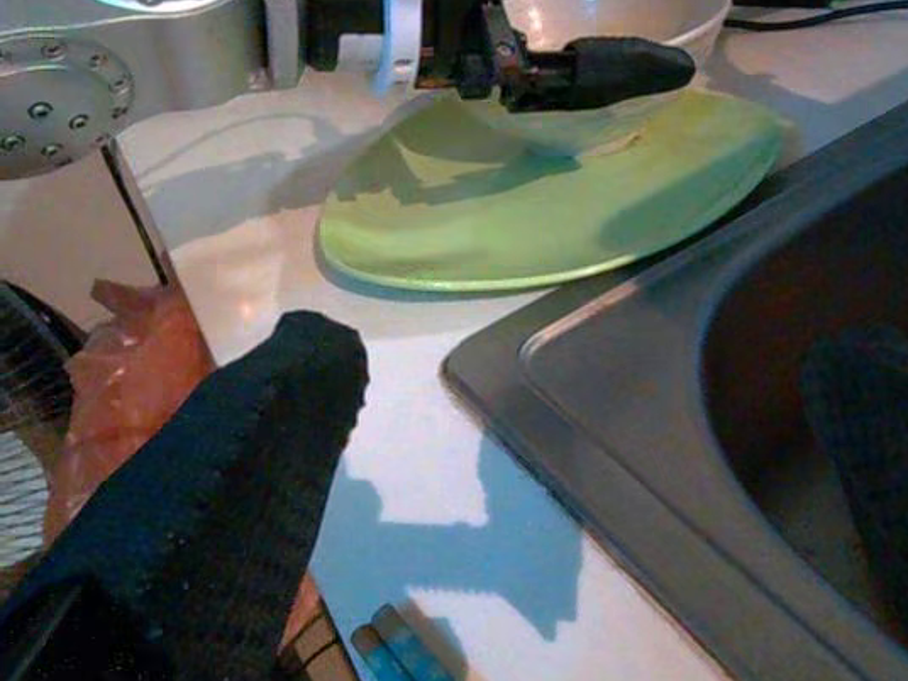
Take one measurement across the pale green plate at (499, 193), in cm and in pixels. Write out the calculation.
True size ≈ 21.1 cm
Edge pixels: (328, 199), (754, 185)
Size in the image = √((754 - 328)² + (199 - 185)²) = 426 px
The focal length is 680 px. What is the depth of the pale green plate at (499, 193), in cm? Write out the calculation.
Depth = focal length × true size / size in the image = 680 × 21.1 / 426 = 33.7 cm
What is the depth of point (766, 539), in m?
0.172
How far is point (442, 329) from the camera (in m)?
0.270
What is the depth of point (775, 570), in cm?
16.4
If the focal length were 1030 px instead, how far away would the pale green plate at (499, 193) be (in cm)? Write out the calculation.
Depth = focal length × true size / size in the image = 1030 × 21.1 / 426 = 51.0 cm
